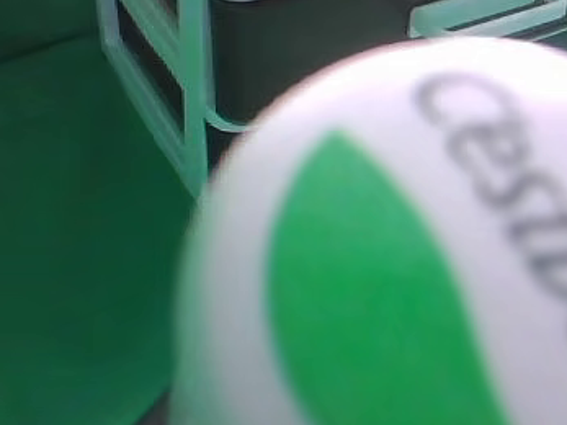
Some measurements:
is the camera less than 44 cm away from the surface at column 187, row 219
(Y/N)
N
How far from the camera would you say the surface at column 111, row 357 is in centimetres? Answer in a sentence.
The surface at column 111, row 357 sits 49.4 cm from the camera.
Work out how far the surface at column 120, row 195 is from the camera's viewpoint. (Unit: centimetres) Answer in a sentence.
Relative to the camera, the surface at column 120, row 195 sits at a depth of 57.8 cm.
What's the depth to the surface at column 110, row 5 in centimetres? Answer in a sentence.
The surface at column 110, row 5 sits 62.8 cm from the camera.
From this vantage point, how far off is the surface at column 75, row 144 in centimetres? Answer in a sentence.
From where the picture was taken, the surface at column 75, row 144 is about 60.9 cm away.
Tell me the distance from the camera to the surface at column 69, row 92. (Unit: centimetres) Answer in a sentence.
Relative to the camera, the surface at column 69, row 92 sits at a depth of 64.4 cm.
Estimate depth: the surface at column 139, row 182. (Unit: centimetres) Answer in a sentence.
Measured from the camera, the surface at column 139, row 182 is 58.9 cm away.
